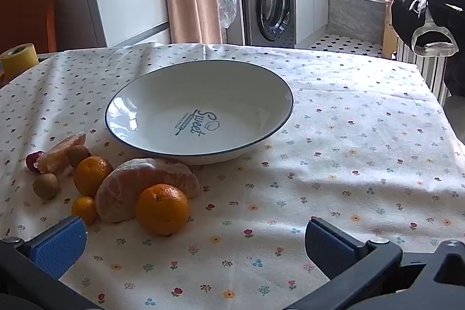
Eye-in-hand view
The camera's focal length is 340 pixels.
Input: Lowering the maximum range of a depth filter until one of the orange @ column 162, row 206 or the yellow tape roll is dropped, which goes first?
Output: the yellow tape roll
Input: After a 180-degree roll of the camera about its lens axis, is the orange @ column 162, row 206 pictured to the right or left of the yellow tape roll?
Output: left
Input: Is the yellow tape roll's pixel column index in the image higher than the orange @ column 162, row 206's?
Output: no
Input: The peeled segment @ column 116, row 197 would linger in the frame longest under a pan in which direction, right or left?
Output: left
